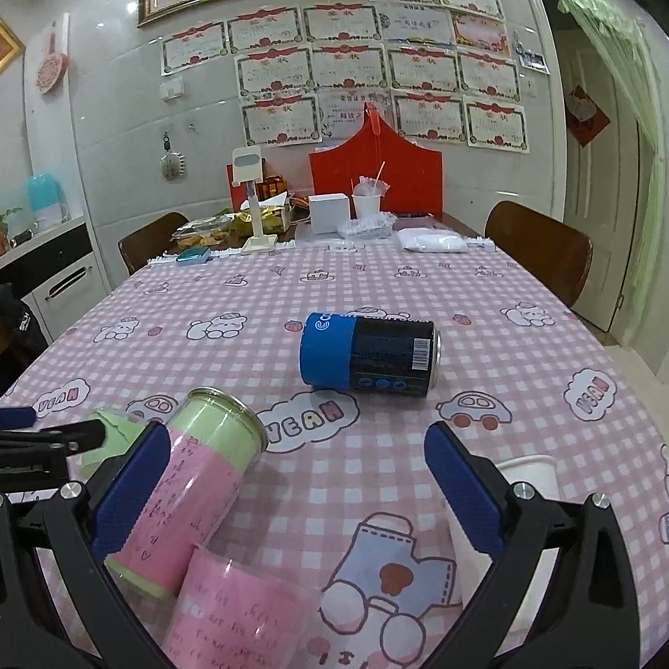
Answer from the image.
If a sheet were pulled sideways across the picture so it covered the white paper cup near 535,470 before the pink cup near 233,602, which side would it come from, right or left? Right
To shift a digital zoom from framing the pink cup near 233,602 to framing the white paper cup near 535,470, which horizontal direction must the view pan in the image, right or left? Right
